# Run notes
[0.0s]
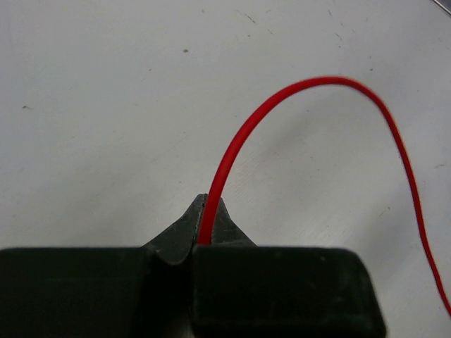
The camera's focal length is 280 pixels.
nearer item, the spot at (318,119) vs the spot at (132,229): spot at (132,229)
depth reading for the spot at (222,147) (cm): 34
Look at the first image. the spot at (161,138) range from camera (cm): 33
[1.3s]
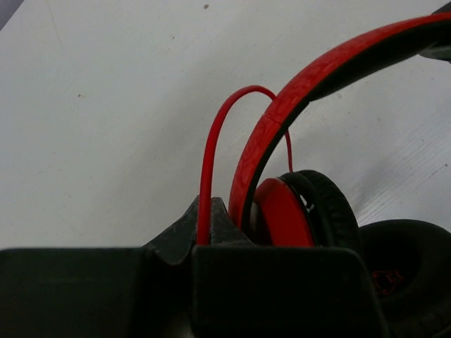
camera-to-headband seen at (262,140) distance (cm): 13
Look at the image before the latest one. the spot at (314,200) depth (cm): 33
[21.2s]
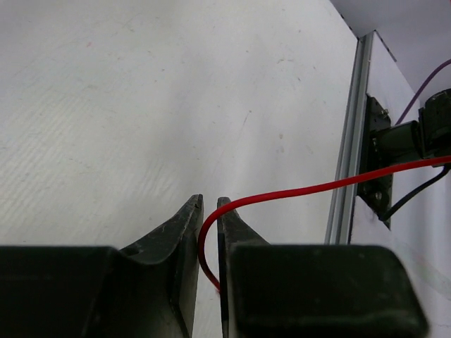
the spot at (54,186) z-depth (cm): 16
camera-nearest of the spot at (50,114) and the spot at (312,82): spot at (50,114)
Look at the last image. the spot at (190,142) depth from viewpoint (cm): 23
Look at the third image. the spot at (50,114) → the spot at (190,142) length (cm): 10
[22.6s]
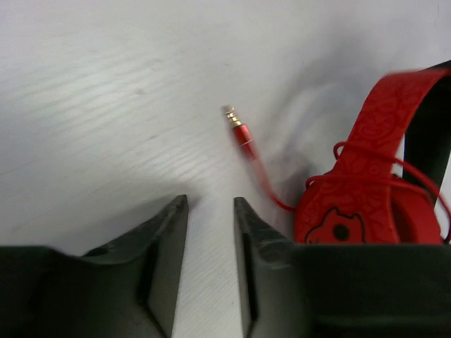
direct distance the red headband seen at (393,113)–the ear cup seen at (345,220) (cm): 7
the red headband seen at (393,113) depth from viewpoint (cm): 16
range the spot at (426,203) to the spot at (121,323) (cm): 18
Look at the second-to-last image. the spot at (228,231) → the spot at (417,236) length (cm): 55
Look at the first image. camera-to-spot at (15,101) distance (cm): 32
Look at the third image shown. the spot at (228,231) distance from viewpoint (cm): 9
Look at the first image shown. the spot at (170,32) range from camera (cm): 38
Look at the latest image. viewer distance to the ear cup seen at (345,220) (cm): 16
